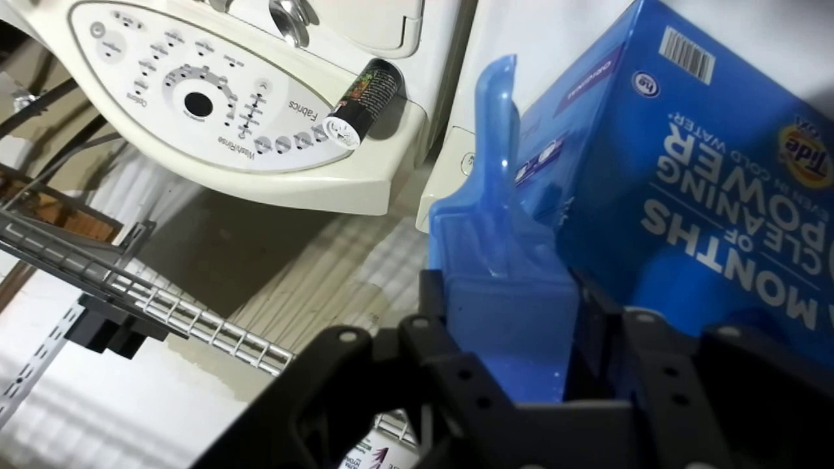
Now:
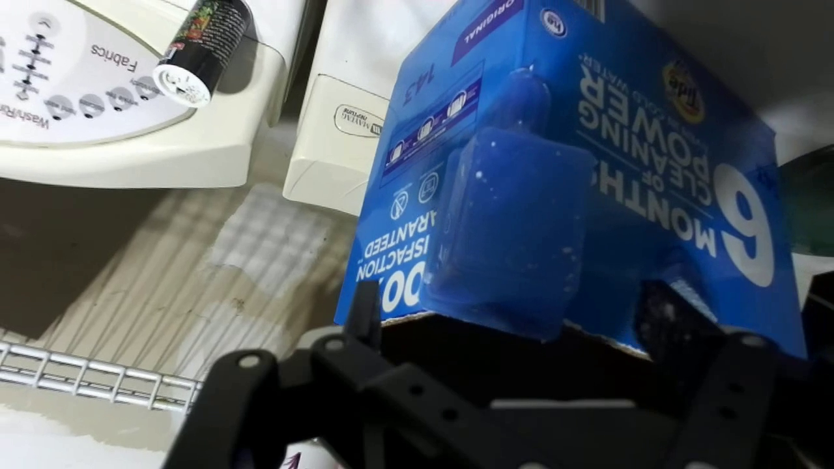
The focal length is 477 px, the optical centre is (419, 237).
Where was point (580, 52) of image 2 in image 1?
[672, 111]
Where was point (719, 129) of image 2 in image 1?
out of view
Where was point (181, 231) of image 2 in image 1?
[339, 250]
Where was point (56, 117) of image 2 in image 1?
[259, 152]
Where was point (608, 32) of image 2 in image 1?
[712, 93]
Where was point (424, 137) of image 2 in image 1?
[519, 178]
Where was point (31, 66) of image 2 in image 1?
[250, 115]
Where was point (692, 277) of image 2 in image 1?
hidden
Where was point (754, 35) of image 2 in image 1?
out of view
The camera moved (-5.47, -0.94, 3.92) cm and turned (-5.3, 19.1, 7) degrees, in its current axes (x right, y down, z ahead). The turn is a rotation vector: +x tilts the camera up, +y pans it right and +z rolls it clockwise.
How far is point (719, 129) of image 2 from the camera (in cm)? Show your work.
Match in image 1: out of view, so can't triangulate
Depth ≈ 34.1 cm
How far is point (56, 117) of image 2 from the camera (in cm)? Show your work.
Match in image 1: (259, 152)
Lens distortion: small
With the camera's turn undone = (259, 152) rotated by (5.3, -19.1, -7) degrees = (29, 119)
Shift in x = 29 - 56 = -27 px
Pixels from centre = 29 - 419 = -390 px
Depth = (focal length · move right - pixels from centre · move ahead) / shift = (477 · (-5.47) - (-390) · 3.92) / (-27) = (-2609.19 - (-1528.8)) / (-27) = -1080.39 / (-27) = 40.0 cm
